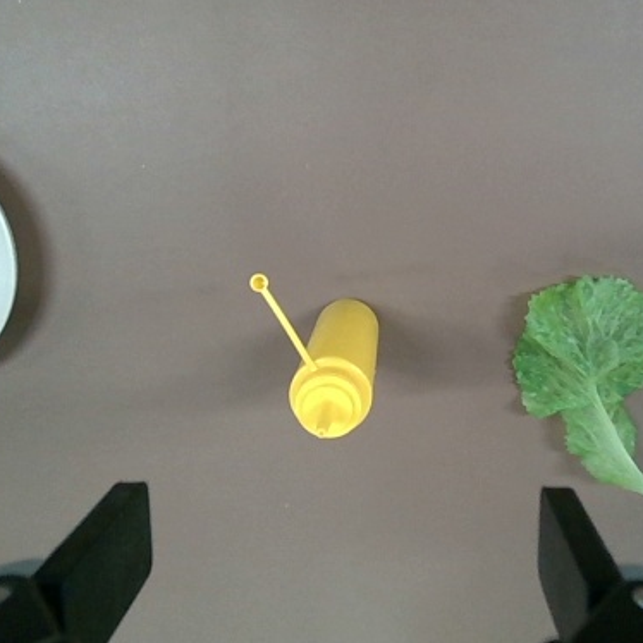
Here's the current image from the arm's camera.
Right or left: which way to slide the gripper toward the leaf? Right, judging by the image.
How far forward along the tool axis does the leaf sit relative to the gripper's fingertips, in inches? Estimated 12.9 in.
